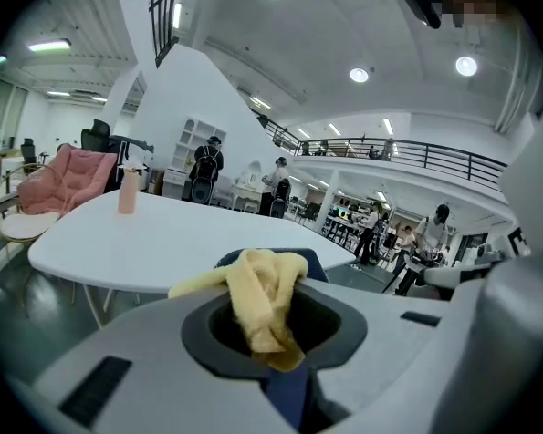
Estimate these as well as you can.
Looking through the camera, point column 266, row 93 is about 19 feet away.
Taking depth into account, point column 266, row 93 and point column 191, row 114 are 19 feet apart.
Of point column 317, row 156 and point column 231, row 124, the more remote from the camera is point column 317, row 156.
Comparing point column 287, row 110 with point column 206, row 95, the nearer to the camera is point column 206, row 95.
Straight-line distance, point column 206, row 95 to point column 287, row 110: 20 feet.
